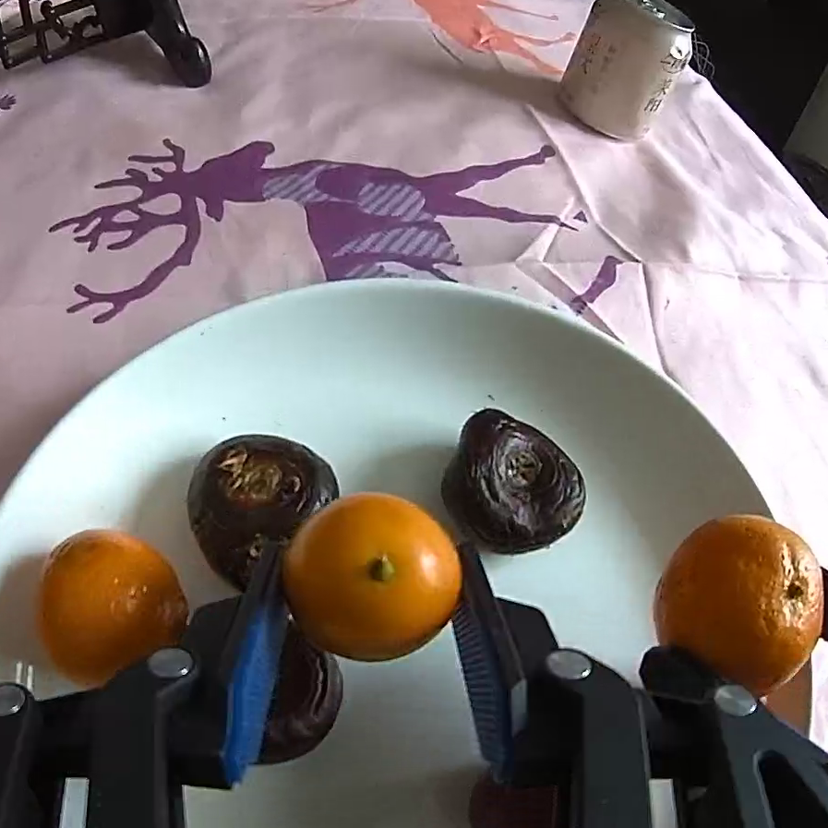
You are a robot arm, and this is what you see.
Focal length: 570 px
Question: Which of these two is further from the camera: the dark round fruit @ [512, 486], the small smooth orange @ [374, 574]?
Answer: the dark round fruit

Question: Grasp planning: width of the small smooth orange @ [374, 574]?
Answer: around 3.2 cm

